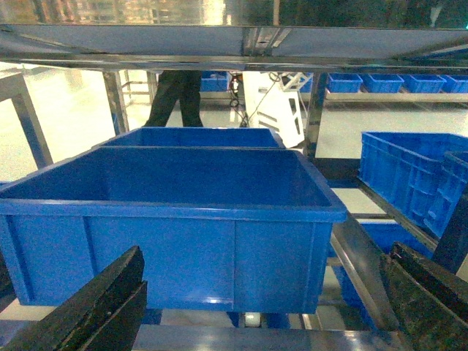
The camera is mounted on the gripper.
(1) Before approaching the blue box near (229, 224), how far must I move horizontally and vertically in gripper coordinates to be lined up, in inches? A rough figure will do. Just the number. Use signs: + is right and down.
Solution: -1, 6
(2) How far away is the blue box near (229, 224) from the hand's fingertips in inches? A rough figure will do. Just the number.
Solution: 10
